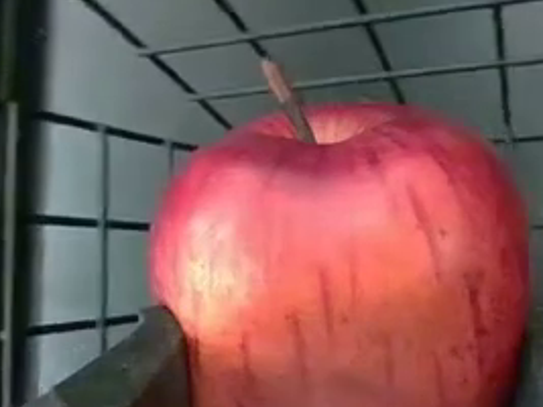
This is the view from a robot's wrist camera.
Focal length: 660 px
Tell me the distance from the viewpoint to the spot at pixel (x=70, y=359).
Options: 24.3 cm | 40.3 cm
24.3 cm
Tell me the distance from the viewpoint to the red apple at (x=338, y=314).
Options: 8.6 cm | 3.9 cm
8.6 cm
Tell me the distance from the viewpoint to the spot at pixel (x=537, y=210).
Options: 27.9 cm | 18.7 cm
18.7 cm
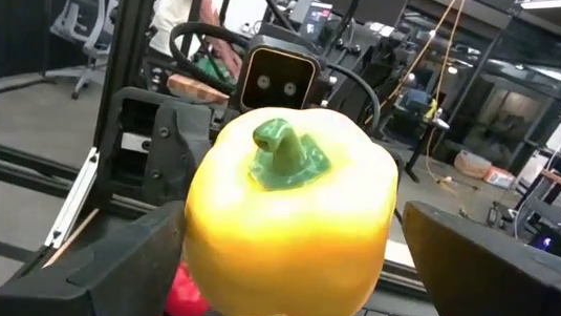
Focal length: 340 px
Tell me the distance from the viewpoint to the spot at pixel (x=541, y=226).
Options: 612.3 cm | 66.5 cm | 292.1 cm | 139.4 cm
292.1 cm
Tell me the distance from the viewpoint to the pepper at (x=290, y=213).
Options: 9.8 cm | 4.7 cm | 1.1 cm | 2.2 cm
9.8 cm
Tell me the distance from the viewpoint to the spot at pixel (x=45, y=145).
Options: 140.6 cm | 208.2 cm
208.2 cm
